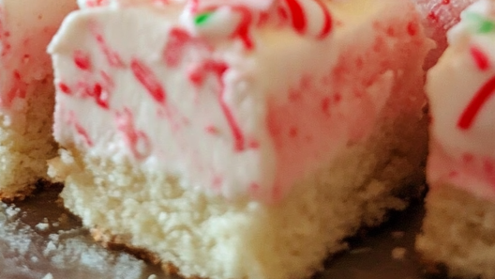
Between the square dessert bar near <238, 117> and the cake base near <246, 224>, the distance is 1.9cm.
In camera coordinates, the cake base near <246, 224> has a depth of 27.3cm.
